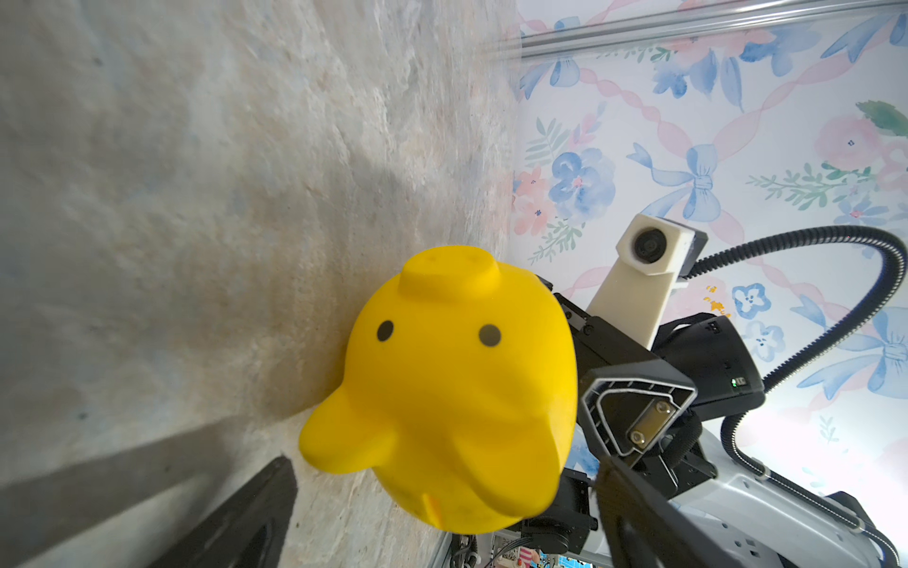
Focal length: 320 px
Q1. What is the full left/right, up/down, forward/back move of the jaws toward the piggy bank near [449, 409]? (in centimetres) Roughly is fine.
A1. Right: 0 cm, up: 2 cm and forward: 0 cm

